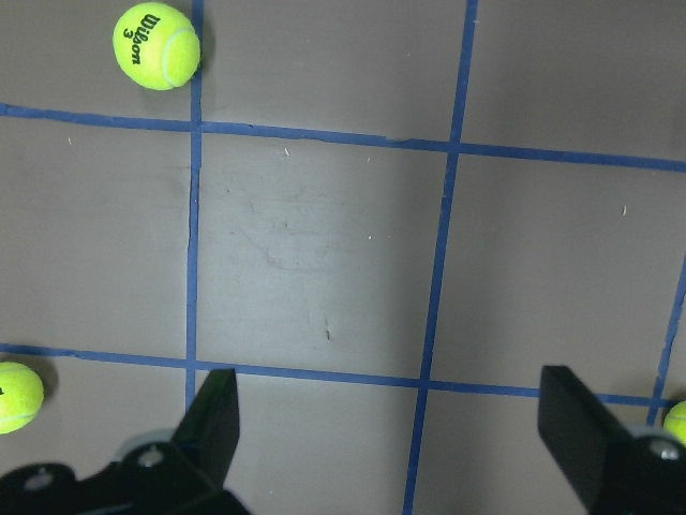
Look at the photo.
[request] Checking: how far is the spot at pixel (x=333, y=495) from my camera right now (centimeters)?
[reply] 54.2
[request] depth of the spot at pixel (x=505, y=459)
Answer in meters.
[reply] 0.530
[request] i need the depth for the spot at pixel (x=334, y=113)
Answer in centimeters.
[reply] 45.6
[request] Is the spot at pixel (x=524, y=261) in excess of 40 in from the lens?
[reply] No
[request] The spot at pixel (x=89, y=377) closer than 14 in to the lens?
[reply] No
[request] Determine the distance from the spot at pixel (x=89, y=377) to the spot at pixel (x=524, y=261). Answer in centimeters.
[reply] 45.4
